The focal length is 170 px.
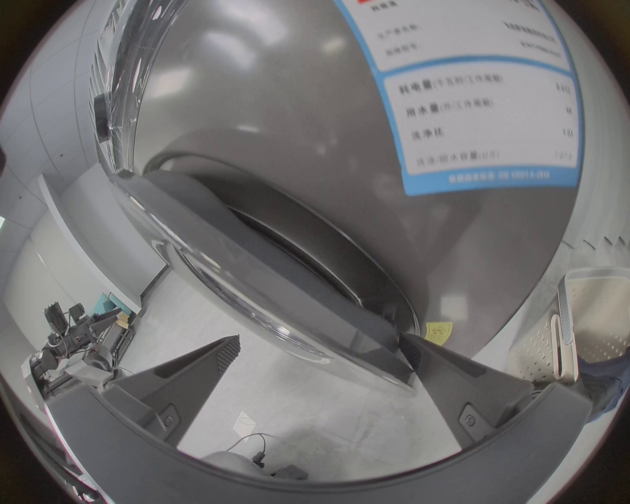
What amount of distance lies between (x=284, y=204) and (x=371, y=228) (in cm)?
4.3

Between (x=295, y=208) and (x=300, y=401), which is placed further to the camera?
(x=300, y=401)

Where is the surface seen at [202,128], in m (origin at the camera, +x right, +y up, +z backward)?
(-0.056, 0.061, -0.063)

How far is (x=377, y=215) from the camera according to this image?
2.49 inches

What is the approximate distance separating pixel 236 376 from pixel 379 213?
0.94m

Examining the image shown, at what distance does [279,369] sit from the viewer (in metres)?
0.62

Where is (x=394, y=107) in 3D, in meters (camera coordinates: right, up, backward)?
(0.021, 0.039, -0.035)

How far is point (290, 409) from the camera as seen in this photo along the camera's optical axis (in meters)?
0.48

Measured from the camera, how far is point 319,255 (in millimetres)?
100

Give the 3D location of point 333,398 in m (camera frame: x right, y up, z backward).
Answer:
(0.061, -0.486, -0.461)

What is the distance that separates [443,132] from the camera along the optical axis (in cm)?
3.4

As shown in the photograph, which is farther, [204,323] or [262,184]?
[204,323]

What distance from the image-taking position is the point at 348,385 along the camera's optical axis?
477 mm

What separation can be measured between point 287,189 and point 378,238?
45mm

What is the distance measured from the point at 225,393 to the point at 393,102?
1.01 meters

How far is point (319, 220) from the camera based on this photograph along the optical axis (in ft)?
0.26

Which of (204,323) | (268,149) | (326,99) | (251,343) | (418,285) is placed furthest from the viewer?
(204,323)

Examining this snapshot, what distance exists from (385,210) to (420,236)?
18 millimetres

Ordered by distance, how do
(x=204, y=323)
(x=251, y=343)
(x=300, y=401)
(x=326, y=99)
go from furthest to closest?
(x=204, y=323) > (x=251, y=343) > (x=300, y=401) > (x=326, y=99)

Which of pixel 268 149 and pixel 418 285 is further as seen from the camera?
pixel 418 285

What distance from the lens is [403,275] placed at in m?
0.08

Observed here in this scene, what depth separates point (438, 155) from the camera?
39 mm

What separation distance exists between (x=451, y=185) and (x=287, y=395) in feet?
2.46
